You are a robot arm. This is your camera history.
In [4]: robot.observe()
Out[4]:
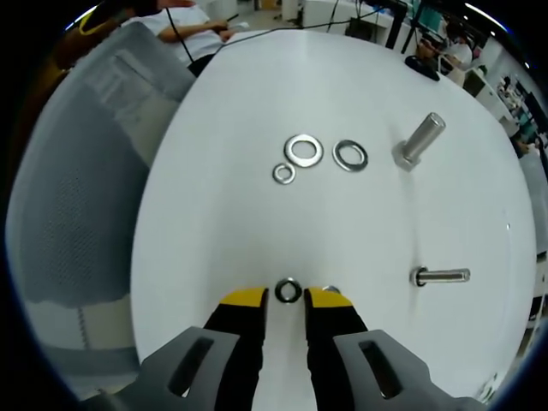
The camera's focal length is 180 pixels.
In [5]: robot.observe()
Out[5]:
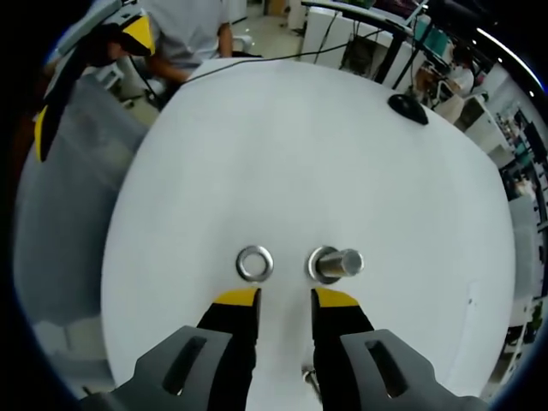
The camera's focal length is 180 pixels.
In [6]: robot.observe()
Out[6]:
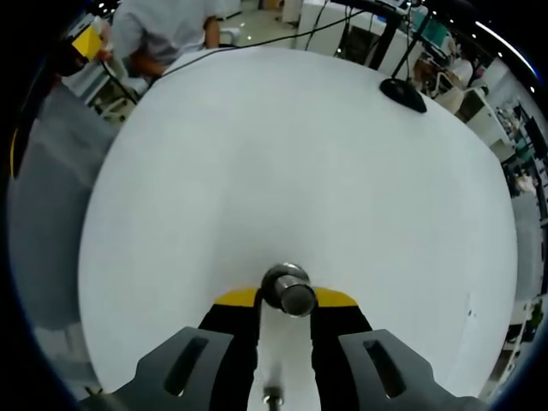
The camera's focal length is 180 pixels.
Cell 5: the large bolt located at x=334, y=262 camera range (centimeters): 11.8
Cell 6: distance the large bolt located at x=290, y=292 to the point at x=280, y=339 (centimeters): 8.6
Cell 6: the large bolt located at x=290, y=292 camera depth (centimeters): 7.4
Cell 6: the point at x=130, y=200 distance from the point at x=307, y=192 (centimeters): 19.0
